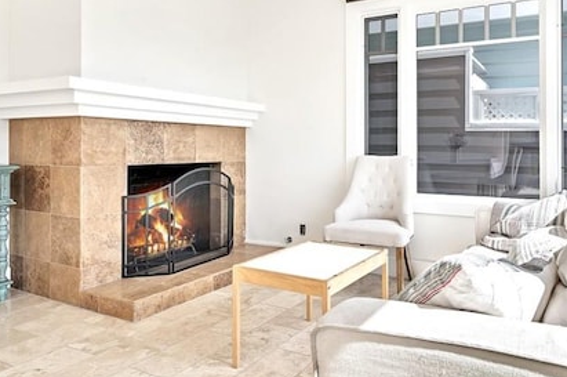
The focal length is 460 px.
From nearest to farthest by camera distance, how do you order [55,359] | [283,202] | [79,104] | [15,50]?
[55,359] → [79,104] → [15,50] → [283,202]

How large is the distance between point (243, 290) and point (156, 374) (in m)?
1.32

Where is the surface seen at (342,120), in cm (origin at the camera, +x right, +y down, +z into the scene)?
(54, -61, 408)

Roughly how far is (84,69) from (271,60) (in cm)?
179

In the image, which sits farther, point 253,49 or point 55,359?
point 253,49

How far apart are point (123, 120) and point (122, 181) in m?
0.43

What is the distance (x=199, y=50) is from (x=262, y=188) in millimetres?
1421

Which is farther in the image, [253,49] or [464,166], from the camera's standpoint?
[253,49]

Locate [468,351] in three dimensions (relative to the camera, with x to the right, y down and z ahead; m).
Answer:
(0.41, 0.35, 1.01)

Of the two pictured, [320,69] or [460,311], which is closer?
[460,311]

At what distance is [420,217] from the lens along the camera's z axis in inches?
149

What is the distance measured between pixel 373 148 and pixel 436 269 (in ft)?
9.30

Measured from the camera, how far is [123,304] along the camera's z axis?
3.04m

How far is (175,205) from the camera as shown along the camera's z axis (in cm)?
405

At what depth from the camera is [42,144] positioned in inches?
136

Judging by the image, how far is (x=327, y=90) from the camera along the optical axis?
415 cm

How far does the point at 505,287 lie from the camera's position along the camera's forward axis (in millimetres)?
1176

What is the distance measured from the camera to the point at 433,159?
148 inches

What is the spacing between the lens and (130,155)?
3.52 meters

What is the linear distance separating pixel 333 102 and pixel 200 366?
2.53 m

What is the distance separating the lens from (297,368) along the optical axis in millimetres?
2323

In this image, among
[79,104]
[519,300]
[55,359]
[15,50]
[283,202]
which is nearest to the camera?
[519,300]

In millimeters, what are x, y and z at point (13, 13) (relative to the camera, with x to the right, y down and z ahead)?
(-1982, -1308, 3599)
